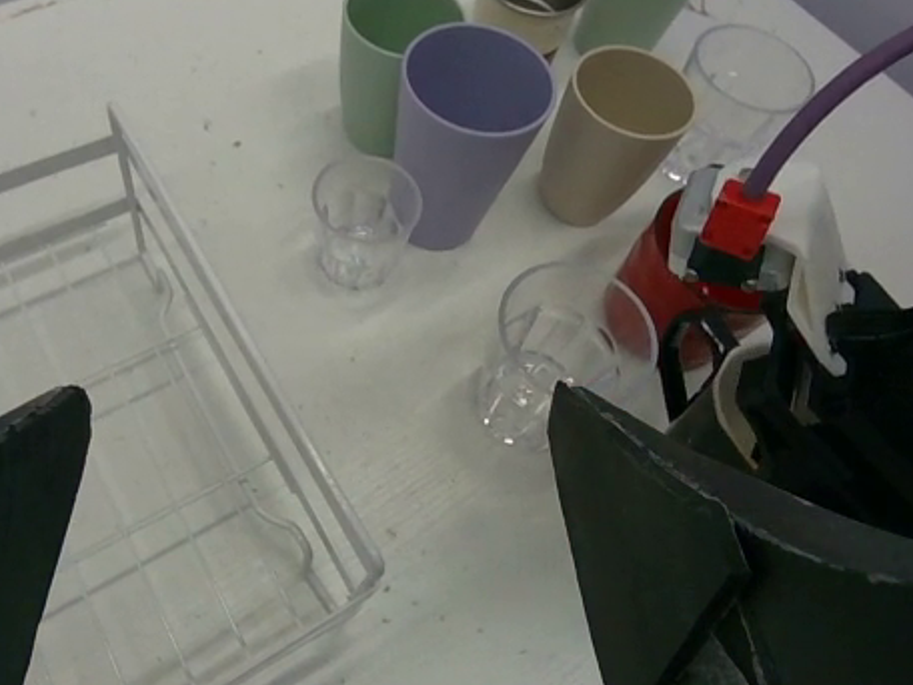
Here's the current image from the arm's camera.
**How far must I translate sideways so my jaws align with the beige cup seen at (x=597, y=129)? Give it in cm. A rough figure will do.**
Best guess: 15 centimeters right.

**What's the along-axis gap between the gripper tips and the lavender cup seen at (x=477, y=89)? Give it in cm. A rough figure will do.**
About 33 centimeters, forward only.

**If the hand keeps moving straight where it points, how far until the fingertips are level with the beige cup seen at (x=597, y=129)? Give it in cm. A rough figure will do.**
30 centimeters forward.

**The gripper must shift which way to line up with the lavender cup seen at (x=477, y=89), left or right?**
Looks like right.

